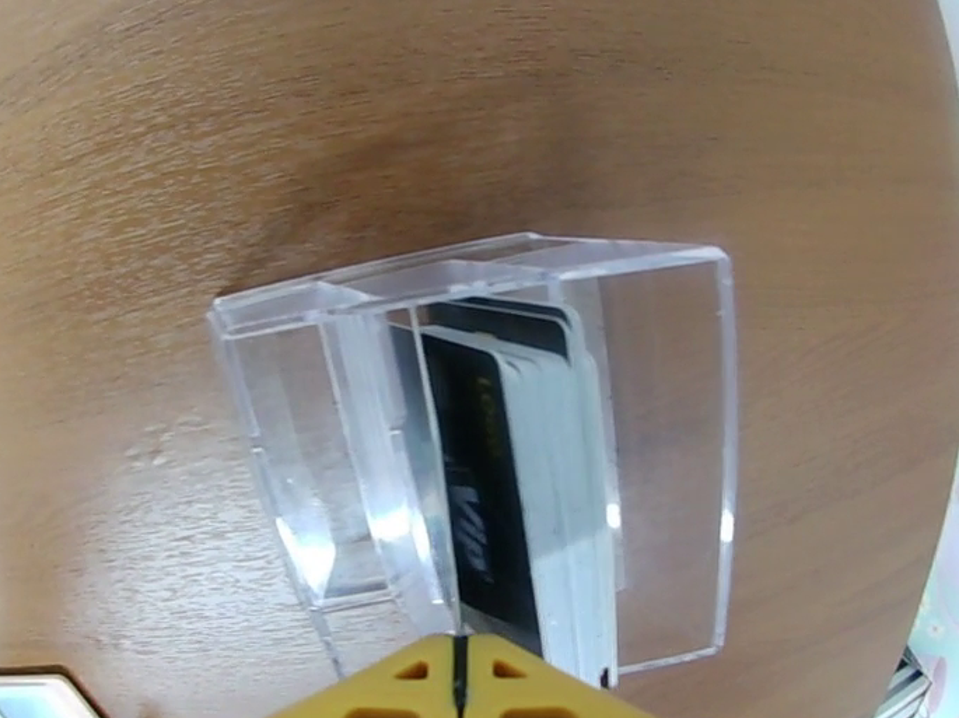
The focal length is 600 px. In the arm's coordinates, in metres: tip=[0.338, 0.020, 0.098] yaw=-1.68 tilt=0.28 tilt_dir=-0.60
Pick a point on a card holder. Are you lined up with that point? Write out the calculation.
Card holder: at (331, 392)
Going straight down, the gripper lands at: (477, 591)
Gap right in the picture ≈ -0.032 m
Gap up in the picture ≈ 0.019 m
Picture right, in the arm's axes = (cos(yaw), sin(yaw)) = (cos(-1.68), sin(-1.68)) = (-0.109, -0.994)
Picture up, in the arm's axes = (-sin(yaw), cos(yaw)) = (0.994, -0.109)
Move = gap right × picture right + gap up × picture up = -0.032 × (-0.109, -0.994) + 0.019 × (0.994, -0.109) = (0.022, 0.030) m
Target = tip + move = (0.338, 0.020) + (0.022, 0.030) = (0.360, 0.050) m
Distance to move = √(0.022² + 0.030²) = 0.037 m
Lined up (within 0.02 m)? 0.037 ≥ 0.02, so no
